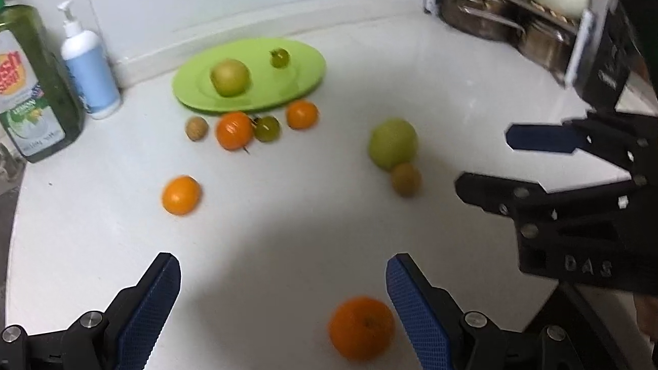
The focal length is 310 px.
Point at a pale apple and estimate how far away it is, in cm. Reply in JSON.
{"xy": [230, 77], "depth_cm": 38.1}
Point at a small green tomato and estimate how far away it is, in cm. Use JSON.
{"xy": [280, 57], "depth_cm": 44.1}
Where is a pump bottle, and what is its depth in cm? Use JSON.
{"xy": [90, 68], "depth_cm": 35.8}
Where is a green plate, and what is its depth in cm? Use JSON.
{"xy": [301, 81], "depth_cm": 40.5}
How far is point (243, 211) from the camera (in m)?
0.278
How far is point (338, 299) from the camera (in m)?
0.214
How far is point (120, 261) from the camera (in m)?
0.246
